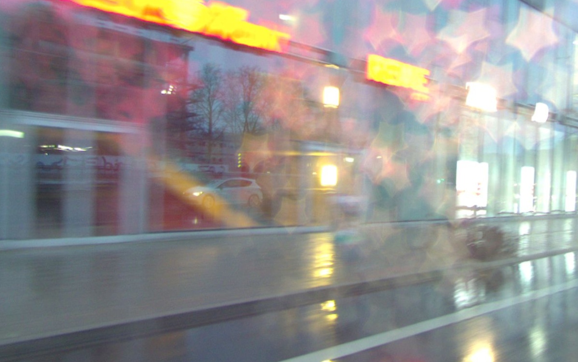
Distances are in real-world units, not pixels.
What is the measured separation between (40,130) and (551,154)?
73.0 ft

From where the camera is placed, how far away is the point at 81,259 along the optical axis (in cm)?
931

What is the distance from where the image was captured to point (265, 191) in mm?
28912

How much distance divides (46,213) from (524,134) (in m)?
19.3

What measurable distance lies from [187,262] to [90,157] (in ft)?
10.5

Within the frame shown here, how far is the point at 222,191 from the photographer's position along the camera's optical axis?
23.7 metres

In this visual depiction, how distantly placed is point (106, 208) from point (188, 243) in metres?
1.89

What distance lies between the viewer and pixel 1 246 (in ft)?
28.0

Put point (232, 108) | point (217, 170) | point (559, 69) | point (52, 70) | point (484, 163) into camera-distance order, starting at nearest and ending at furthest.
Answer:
point (52, 70)
point (232, 108)
point (484, 163)
point (559, 69)
point (217, 170)

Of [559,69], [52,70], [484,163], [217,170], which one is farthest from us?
[217,170]

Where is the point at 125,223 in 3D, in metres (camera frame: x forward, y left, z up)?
(9.98, 3.39, -0.86)

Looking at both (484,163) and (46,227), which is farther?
(484,163)

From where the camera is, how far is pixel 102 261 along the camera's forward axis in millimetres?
7996

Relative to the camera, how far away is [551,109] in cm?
2215

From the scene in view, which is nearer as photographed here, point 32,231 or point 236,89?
point 32,231

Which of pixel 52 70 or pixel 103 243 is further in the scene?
pixel 103 243

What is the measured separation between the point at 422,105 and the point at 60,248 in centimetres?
1209

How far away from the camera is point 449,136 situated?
77.3ft

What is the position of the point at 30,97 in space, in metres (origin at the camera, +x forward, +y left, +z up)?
(8.78, 4.71, 1.46)

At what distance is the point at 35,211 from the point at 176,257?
2.89 meters

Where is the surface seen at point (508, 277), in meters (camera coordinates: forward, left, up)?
(11.00, -5.02, -2.12)

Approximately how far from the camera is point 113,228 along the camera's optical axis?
32.1ft

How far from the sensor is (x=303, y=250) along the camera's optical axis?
388 inches
